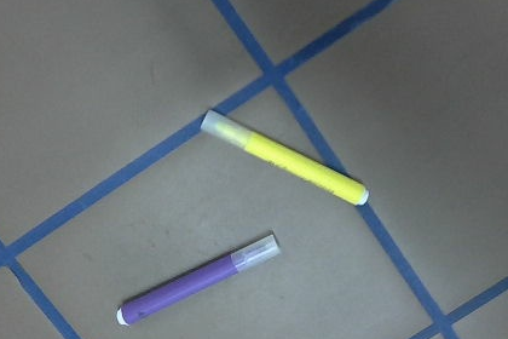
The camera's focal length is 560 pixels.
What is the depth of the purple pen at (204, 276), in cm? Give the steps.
Real size: about 13.4 cm
Edge pixels: (116, 318), (277, 242)
Apparent size = sqrt((277 - 116)^2 + (318 - 242)^2) = 178 px
Distance = focal length * real size / apparent size = 560 * 13.4 / 178 = 42.2 cm
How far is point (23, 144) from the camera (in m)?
0.405
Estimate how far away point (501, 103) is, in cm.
41.6
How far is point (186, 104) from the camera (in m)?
0.405
